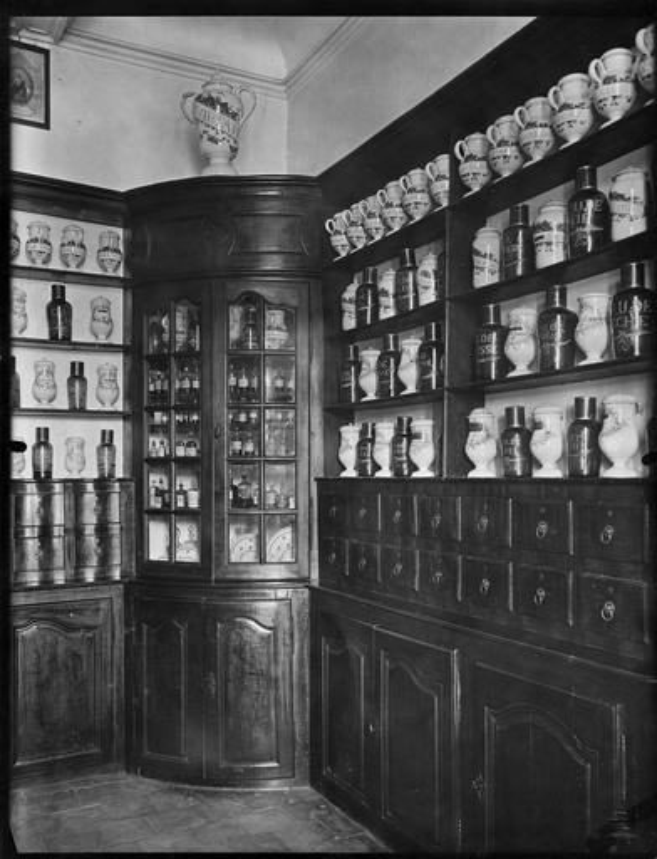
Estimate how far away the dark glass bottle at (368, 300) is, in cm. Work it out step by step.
Edge pixels: (366, 267), (366, 326)
Physical size ≈ 22.8 cm
Size in the image = 326 − 267 = 59 px
Focal length ≈ 830 px
Distance from the camera = focal length × physical size ÷ size in the image = 830 × 22.8 ÷ 59 = 320.7 cm
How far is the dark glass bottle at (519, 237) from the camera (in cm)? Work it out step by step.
Edge pixels: (517, 203), (517, 278)
Physical size ≈ 21.8 cm
Size in the image = 278 − 203 = 75 px
Distance from the camera = focal length × physical size ÷ size in the image = 830 × 21.8 ÷ 75 = 241.3 cm
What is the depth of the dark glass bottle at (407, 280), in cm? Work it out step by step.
Edge pixels: (406, 246), (406, 312)
Physical size ≈ 23.5 cm
Size in the image = 312 − 246 = 66 px
Distance from the camera = focal length × physical size ÷ size in the image = 830 × 23.5 ÷ 66 = 295.5 cm
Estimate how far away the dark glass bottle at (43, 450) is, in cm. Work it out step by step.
Edge pixels: (42, 426), (42, 481)
Physical size ≈ 23.2 cm
Size in the image = 481 − 426 = 55 px
Distance from the camera = focal length × physical size ÷ size in the image = 830 × 23.2 ÷ 55 = 350.1 cm
